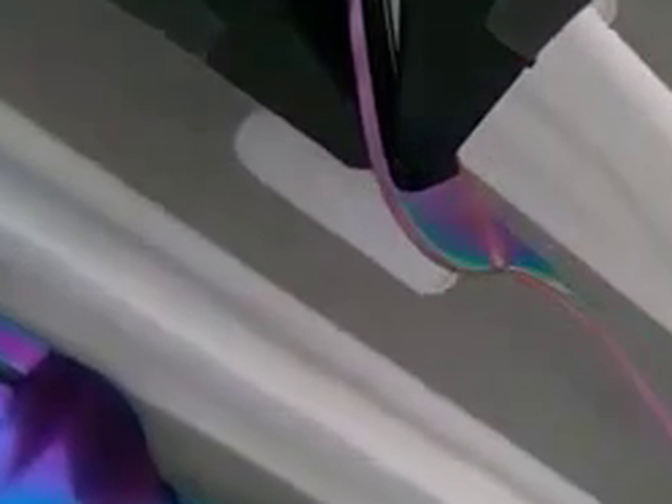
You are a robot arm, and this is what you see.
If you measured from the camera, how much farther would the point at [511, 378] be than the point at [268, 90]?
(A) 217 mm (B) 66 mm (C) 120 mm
B
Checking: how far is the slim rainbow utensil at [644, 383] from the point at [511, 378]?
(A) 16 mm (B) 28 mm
B
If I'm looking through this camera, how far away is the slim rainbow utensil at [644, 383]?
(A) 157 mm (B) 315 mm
A
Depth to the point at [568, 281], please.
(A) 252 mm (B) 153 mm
B
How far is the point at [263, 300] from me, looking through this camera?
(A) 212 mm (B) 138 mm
B
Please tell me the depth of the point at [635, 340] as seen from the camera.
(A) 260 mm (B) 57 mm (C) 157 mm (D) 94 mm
C
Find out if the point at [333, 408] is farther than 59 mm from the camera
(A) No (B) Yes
B
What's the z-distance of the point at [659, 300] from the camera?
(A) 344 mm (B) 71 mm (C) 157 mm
C
